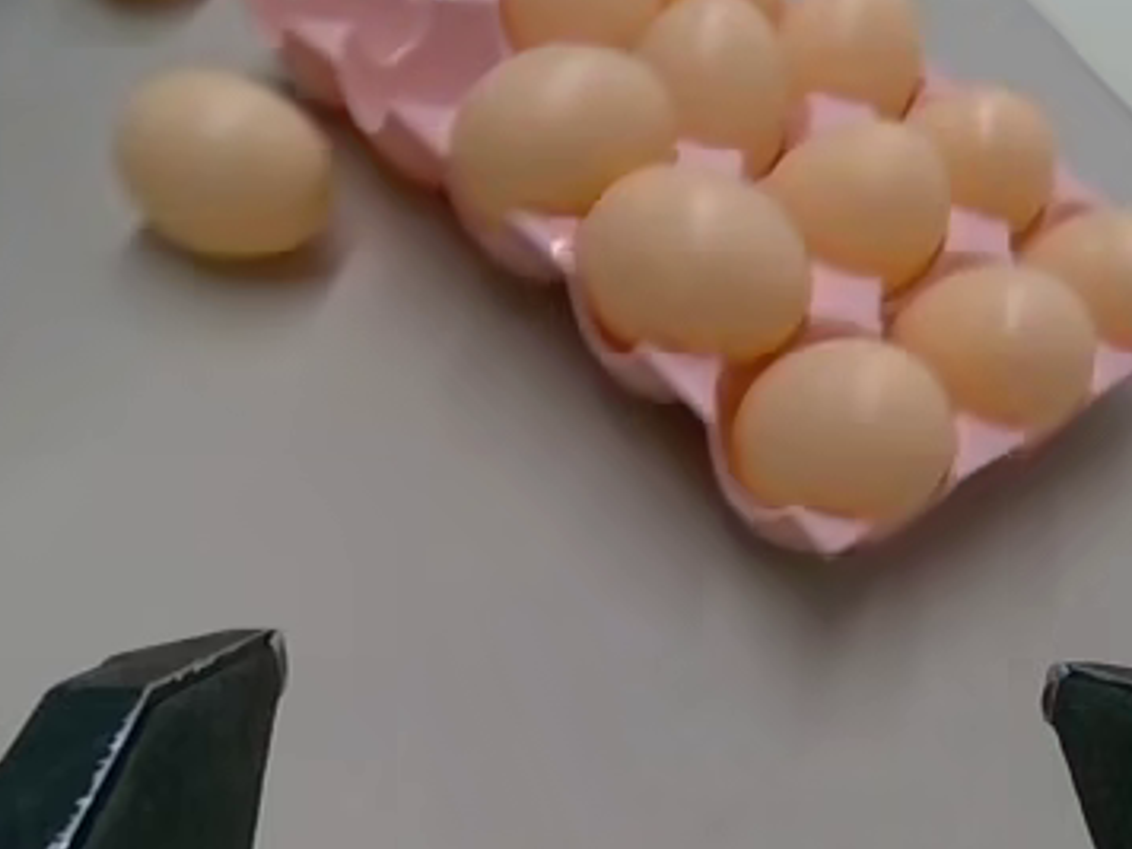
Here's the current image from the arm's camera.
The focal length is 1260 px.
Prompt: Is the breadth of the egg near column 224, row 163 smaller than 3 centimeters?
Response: no

